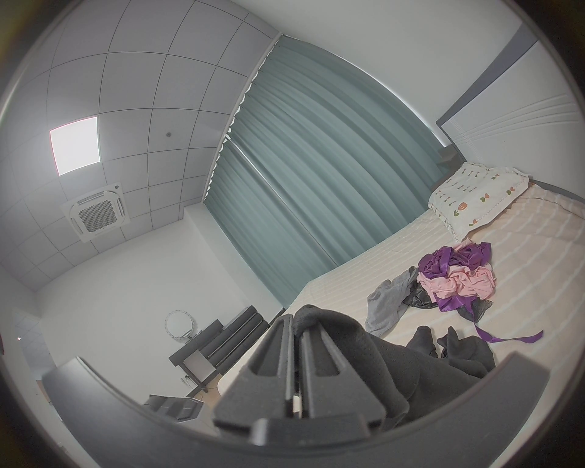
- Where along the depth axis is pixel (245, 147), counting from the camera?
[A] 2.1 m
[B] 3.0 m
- [A] 2.1 m
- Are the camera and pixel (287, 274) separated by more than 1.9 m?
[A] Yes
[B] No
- [A] Yes
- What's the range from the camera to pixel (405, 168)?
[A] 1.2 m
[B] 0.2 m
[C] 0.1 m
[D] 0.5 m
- [A] 1.2 m
